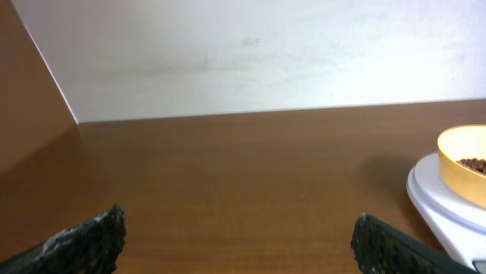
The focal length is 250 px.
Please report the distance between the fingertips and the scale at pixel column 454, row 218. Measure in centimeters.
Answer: 29.0cm.
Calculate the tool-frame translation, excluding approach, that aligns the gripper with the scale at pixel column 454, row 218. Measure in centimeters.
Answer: Right: 22.9cm, down: 12.3cm.
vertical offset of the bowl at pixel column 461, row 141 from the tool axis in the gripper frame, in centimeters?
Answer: Down: 6.9cm.
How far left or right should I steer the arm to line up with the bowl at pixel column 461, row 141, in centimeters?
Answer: Right: 27.8cm.
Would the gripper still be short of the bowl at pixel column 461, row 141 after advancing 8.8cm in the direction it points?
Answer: Yes.
